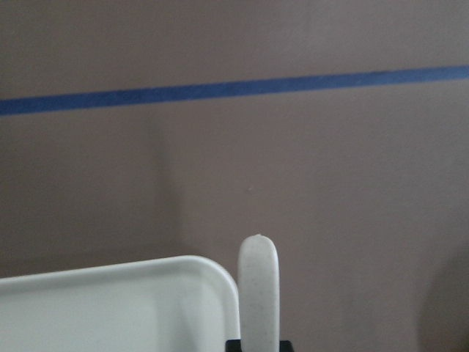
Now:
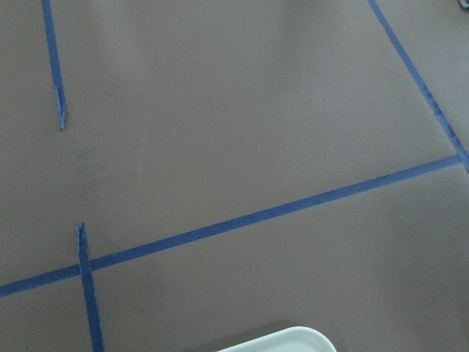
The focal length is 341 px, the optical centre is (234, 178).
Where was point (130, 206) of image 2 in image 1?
out of view
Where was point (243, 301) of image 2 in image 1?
[69, 245]
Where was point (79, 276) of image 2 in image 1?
out of view
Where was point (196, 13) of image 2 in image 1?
out of view
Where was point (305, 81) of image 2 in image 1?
out of view
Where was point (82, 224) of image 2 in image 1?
out of view
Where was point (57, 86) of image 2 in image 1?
out of view
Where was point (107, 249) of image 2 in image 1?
out of view
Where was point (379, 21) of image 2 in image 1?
out of view
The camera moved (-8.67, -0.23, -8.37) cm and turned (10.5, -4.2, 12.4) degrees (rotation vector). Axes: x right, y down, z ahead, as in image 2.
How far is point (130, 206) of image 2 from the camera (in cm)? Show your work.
In image 1: out of view, so can't triangulate
Depth by eye ≈ 33.3 cm
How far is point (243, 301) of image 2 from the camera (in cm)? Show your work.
In image 1: (69, 245)
Lens distortion: small
Corrected for the turn = (69, 245) rotated by (-10.5, 4.2, -12.4) degrees = (115, 343)
Parallax in x = 115 - 243 = -128 px
Pixels from centre = 115 - 234 = -119 px
Depth = (focal length × move right - pixels from centre × move ahead) / parallax = (341 × (-8.67) - (-119) × (-8.37)) / (-128) = (-2956.47 - 996.03) / (-128) = -3952.5 / (-128) = 30.9 cm
